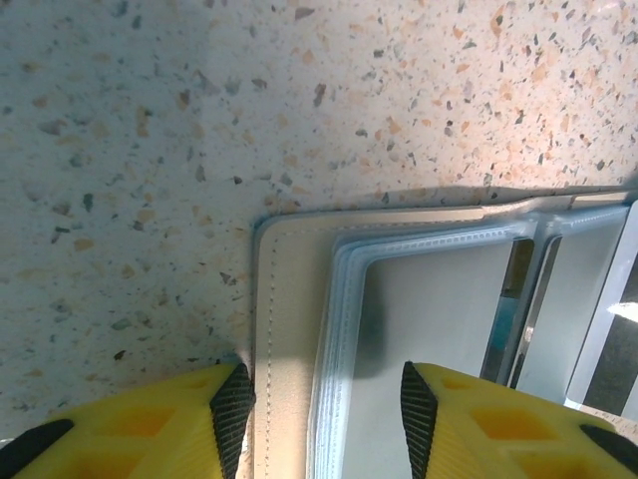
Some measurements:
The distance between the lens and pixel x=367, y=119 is 3in.
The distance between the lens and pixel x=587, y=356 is 6in.
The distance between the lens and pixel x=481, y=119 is 4in.
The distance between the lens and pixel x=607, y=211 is 5in.
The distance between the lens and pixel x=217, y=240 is 3in.
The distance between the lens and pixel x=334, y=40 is 3in.
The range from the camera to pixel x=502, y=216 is 4in.
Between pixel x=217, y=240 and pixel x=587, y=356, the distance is 6in.
